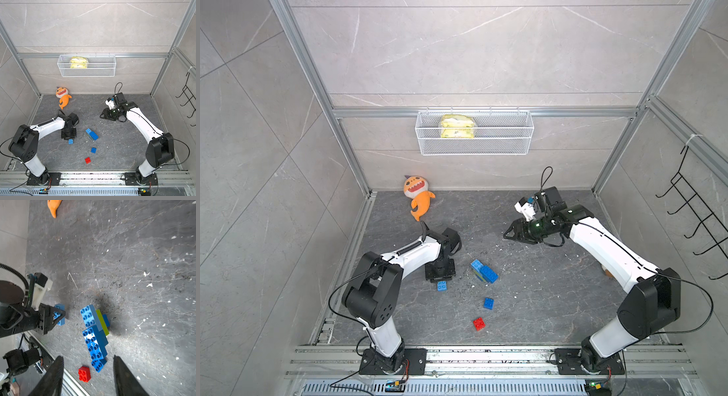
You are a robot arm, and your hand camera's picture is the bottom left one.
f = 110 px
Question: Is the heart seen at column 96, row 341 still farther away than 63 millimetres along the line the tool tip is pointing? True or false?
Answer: true

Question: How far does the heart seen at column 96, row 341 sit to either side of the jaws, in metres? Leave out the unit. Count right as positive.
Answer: 0.013

